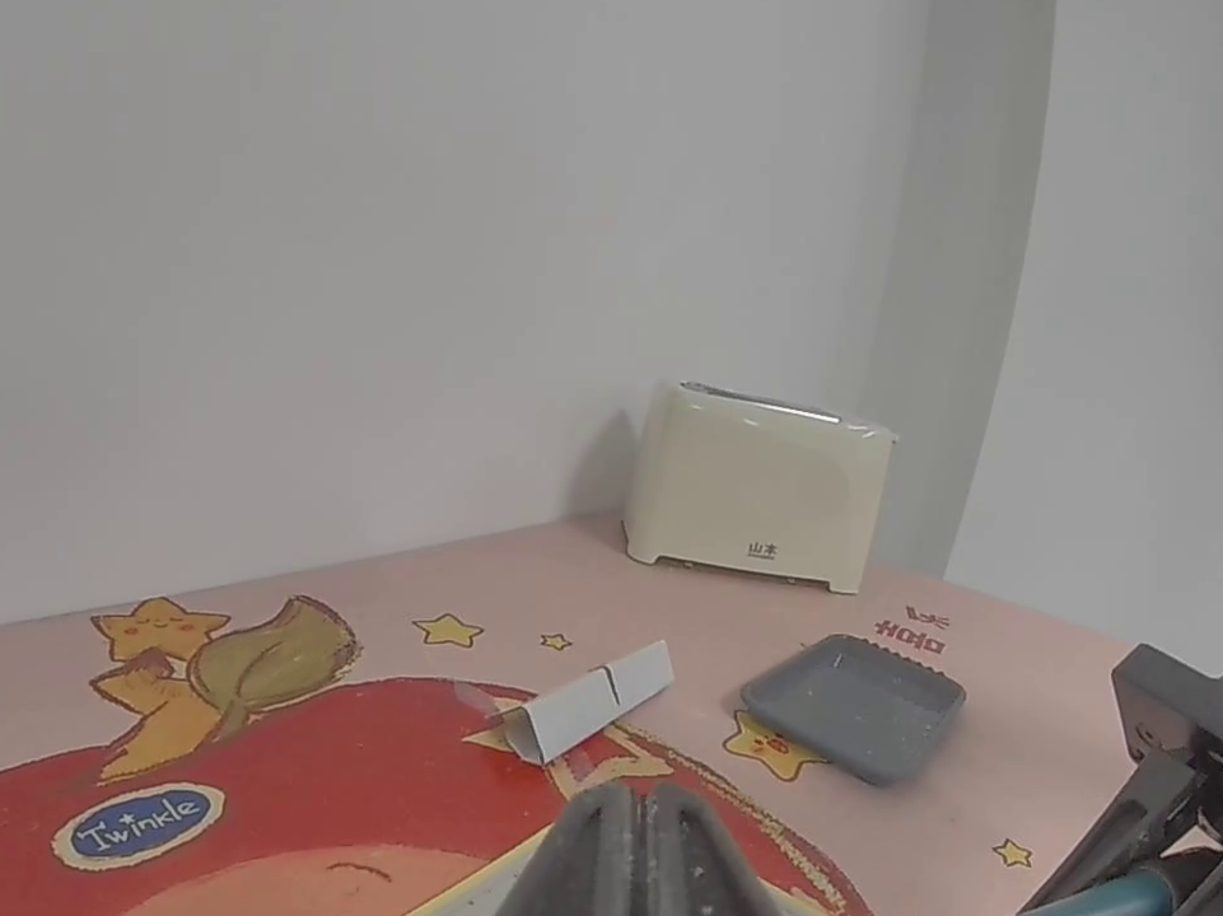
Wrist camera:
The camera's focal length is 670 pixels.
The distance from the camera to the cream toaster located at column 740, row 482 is 60.1 centimeters.
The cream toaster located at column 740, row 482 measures 15.9 centimeters across.
